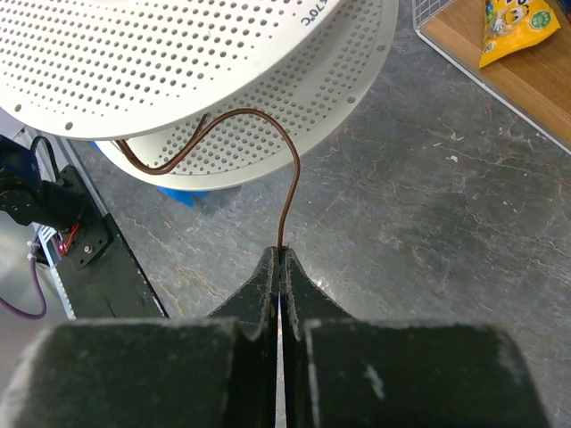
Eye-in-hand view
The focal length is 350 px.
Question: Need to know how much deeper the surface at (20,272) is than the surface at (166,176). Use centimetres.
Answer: 37.8cm

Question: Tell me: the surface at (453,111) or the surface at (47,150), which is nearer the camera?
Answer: the surface at (453,111)

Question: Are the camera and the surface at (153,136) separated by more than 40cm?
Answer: no

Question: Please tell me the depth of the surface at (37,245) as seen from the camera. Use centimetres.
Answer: 56.5cm

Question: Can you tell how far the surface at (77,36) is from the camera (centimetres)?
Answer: 13.8cm

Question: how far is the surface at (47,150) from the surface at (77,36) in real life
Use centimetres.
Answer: 60.5cm

